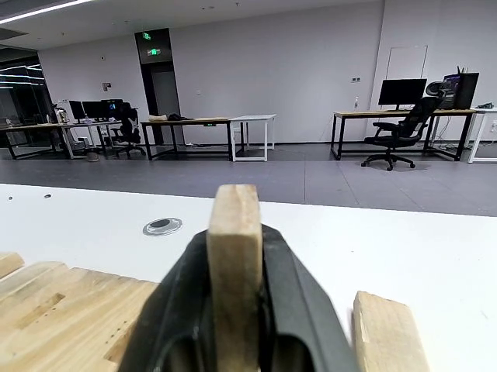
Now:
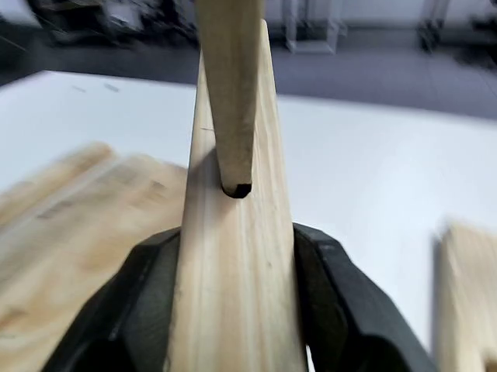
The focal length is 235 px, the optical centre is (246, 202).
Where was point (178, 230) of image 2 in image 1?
on the gripper
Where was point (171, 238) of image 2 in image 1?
on the gripper
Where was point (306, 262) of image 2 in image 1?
on the gripper
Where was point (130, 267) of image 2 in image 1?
on the gripper
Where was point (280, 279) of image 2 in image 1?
moved
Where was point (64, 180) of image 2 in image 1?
out of view
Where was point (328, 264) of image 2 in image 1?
on the gripper
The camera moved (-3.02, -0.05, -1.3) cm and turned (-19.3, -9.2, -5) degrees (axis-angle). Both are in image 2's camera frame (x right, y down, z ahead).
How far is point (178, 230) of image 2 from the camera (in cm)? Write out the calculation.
Match in image 1: it moves with the camera, so can't triangulate
Estimated depth ≈ 8.6 cm
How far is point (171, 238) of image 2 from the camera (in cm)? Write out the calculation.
Match in image 1: it moves with the camera, so can't triangulate
Estimated depth ≈ 7.9 cm
